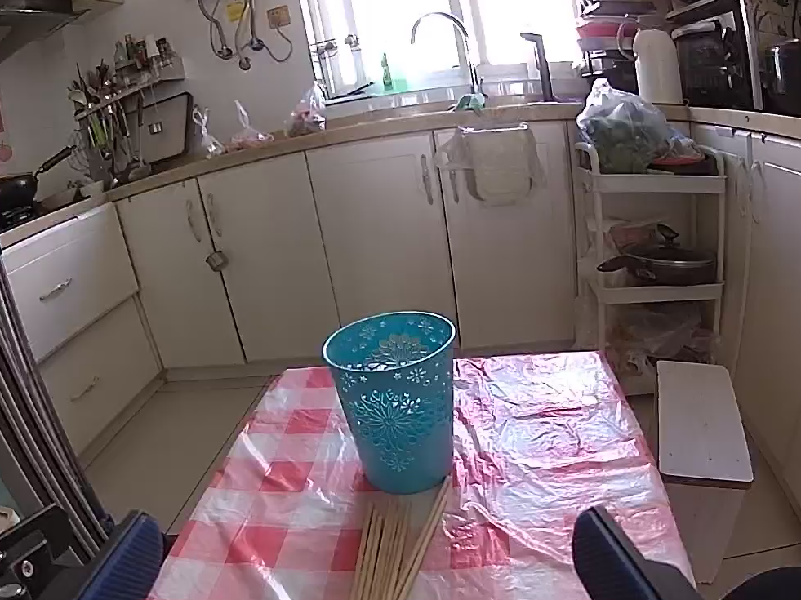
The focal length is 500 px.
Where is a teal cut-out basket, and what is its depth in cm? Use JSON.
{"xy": [391, 390], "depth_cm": 44.6}
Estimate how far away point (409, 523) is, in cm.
47.6
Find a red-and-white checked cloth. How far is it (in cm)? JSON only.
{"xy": [251, 593], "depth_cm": 41.9}
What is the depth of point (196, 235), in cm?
151.1
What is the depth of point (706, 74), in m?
1.083
